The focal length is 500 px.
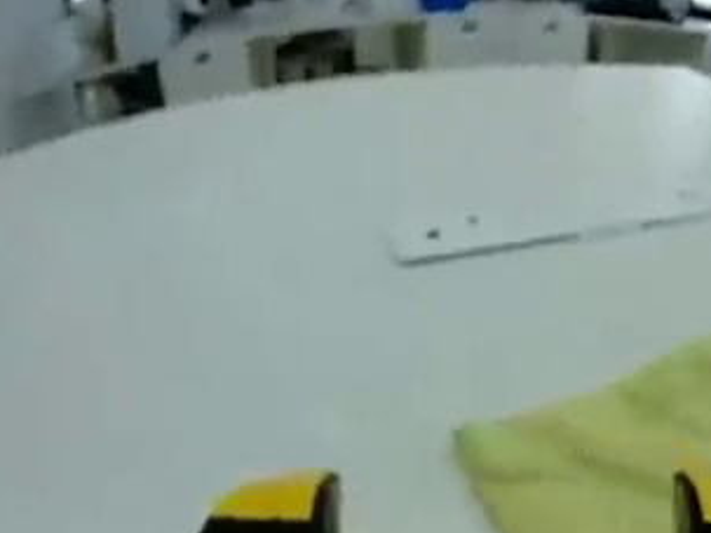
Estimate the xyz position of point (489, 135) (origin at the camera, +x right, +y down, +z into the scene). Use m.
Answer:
(0.142, -0.145, 0.518)

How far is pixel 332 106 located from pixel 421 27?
1617mm

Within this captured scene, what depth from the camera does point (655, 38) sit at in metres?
2.38

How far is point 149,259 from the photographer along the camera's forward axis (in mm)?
376

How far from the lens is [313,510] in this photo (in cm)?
9.3

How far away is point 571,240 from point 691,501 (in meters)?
0.27

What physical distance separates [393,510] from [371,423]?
46 mm

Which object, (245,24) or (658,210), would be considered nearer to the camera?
(658,210)

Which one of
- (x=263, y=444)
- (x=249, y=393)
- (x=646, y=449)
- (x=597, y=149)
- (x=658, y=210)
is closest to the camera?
(x=646, y=449)

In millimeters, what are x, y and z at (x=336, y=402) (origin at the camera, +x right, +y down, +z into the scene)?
(-11, 63, 231)

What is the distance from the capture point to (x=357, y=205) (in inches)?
15.84

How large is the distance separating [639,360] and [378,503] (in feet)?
0.48

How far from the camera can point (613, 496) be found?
0.515ft

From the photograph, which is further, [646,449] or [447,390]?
[447,390]

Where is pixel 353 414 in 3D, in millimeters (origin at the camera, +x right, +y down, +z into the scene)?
(-3, 67, 224)

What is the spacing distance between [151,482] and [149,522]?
22mm

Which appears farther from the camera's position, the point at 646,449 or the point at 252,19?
the point at 252,19

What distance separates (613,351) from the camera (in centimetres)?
22.7

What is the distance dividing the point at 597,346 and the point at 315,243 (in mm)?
207

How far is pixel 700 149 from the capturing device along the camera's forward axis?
1.472ft

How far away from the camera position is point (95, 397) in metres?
0.25

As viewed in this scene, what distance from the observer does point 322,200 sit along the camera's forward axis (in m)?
0.42

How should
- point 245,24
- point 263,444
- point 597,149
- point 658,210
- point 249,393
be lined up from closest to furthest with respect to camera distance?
point 263,444 < point 249,393 < point 658,210 < point 597,149 < point 245,24
